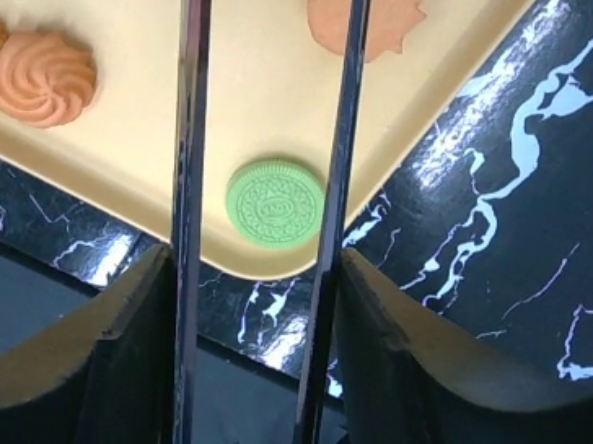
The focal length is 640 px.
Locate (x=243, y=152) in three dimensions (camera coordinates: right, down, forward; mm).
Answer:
(-23, -31, 277)

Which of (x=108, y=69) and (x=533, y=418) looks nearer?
(x=533, y=418)

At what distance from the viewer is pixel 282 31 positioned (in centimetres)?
24.6

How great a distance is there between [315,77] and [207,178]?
67mm

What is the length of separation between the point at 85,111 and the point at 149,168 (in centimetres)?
3.7

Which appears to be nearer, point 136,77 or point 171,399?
point 171,399

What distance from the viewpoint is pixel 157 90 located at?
261 millimetres

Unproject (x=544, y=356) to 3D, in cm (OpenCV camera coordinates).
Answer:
(13.0, 7.0, 34.7)

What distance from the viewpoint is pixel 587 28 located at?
24.8 centimetres

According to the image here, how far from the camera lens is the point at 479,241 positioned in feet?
1.003

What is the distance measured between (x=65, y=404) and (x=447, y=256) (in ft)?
0.862

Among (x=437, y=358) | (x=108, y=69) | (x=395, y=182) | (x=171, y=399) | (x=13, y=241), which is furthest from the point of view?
(x=13, y=241)

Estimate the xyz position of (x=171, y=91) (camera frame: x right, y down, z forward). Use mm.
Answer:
(-52, -54, 261)

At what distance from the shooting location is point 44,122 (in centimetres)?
25.2

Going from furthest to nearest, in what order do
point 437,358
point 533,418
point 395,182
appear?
1. point 395,182
2. point 437,358
3. point 533,418

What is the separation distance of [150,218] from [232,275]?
0.053 meters

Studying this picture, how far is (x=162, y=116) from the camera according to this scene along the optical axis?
0.267 meters

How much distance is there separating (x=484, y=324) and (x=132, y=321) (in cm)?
26.8

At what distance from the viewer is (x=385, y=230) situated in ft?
0.993

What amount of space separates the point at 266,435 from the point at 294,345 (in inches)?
2.86

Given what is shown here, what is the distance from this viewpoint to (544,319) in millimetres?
332

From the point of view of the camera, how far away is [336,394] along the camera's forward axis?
36.4 centimetres

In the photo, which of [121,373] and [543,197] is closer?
[121,373]
